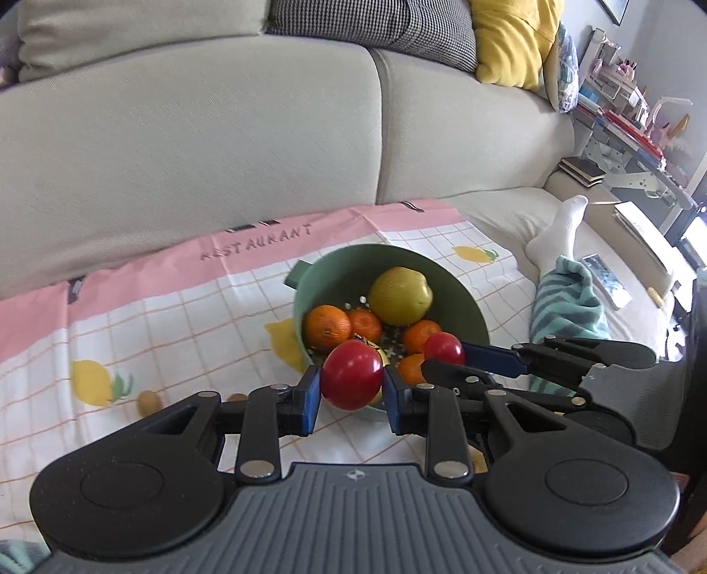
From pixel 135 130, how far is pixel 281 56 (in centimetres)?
24.1

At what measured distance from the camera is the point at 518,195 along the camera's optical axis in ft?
2.550

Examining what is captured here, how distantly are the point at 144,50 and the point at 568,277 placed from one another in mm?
740

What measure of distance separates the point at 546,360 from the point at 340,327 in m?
0.192

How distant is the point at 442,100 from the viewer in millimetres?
578

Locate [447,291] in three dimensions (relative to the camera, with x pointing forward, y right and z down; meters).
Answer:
(0.361, 0.104, -0.005)

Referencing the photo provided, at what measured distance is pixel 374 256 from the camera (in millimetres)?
362

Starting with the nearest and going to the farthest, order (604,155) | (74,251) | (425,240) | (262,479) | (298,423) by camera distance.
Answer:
(262,479)
(298,423)
(74,251)
(425,240)
(604,155)

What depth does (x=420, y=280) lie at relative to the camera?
34.3 centimetres

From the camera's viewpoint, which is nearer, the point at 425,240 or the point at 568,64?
the point at 425,240

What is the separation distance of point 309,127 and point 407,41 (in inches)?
11.26

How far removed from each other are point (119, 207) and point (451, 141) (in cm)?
63.5

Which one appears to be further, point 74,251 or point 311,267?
point 74,251

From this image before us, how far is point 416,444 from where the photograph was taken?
0.991 feet

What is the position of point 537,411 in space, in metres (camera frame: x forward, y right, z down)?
(0.079, 0.052, 0.033)

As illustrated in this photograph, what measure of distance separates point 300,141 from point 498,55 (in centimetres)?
55.7

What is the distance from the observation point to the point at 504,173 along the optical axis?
31.11 inches

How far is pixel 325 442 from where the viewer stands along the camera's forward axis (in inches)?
11.25

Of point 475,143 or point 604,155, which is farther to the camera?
point 604,155

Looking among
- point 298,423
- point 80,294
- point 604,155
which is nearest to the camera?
point 298,423

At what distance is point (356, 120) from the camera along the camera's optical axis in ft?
1.654

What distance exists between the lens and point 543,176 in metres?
0.934

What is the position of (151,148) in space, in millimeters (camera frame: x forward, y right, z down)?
(346, -271, -196)
